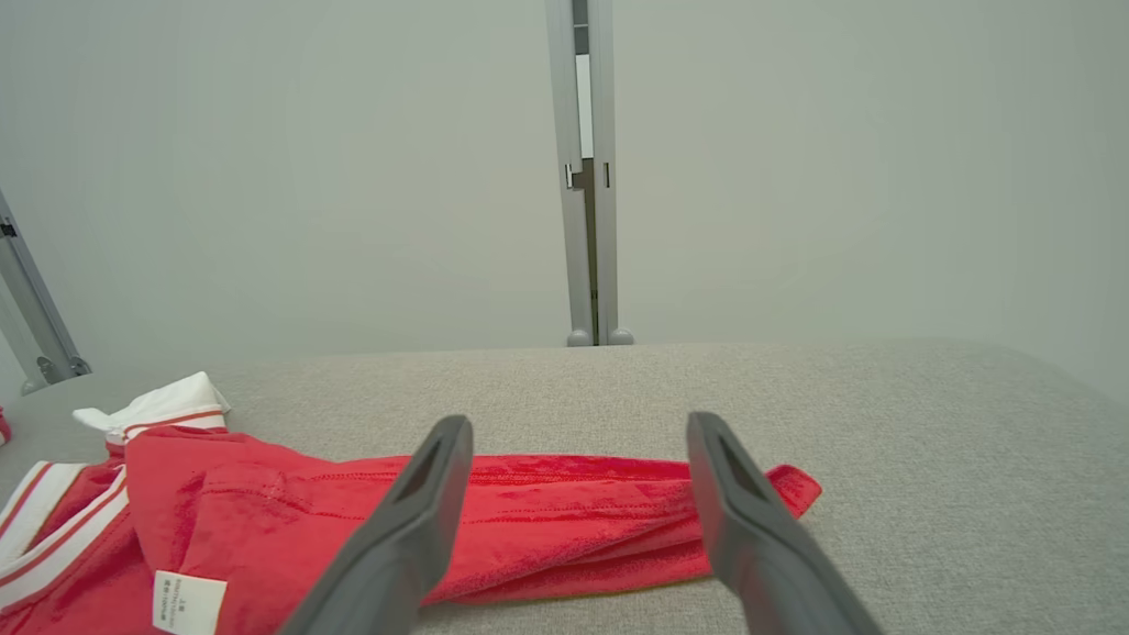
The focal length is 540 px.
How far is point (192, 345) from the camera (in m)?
0.998
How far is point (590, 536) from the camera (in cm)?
25.4
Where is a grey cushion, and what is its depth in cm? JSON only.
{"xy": [1041, 539], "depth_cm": 27.6}
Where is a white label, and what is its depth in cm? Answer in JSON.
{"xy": [187, 594], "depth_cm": 24.0}
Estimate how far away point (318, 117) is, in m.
0.807
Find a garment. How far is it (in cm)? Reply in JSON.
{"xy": [206, 504], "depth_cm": 26.7}
